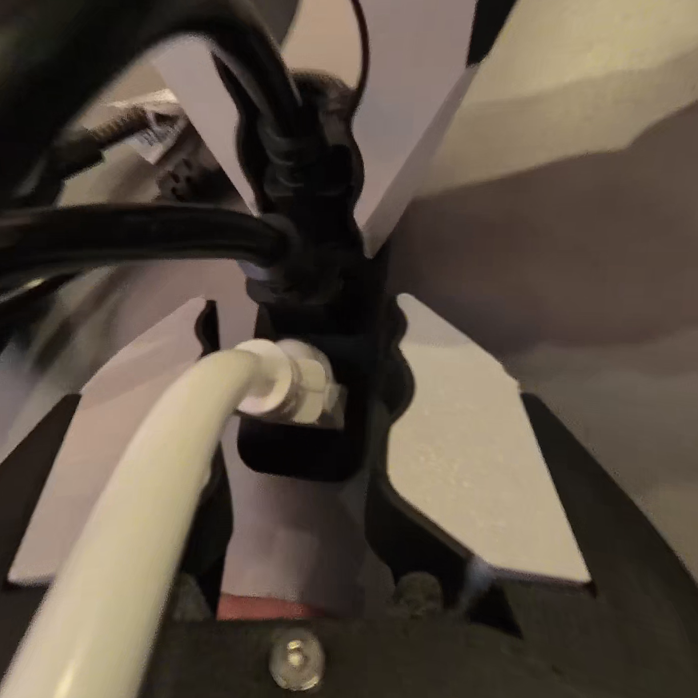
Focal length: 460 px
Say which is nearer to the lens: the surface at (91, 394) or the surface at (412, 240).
The surface at (91, 394).

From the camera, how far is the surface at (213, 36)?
About 6.2 centimetres.

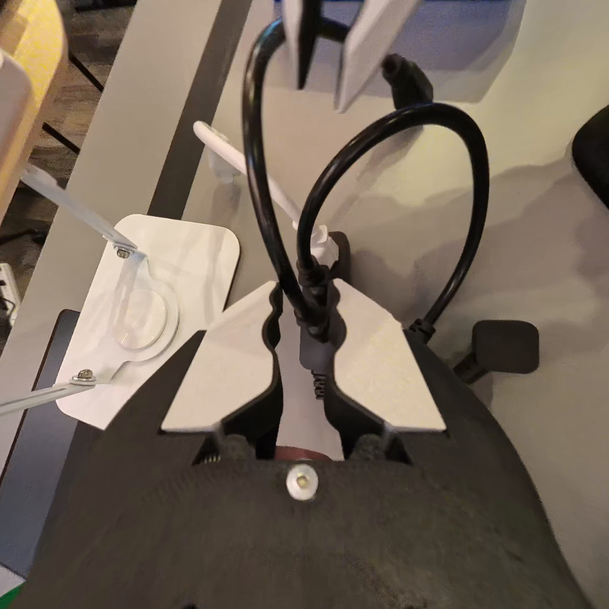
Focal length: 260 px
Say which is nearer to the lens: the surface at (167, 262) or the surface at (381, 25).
The surface at (381, 25).

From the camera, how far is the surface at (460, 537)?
About 4.2 centimetres.

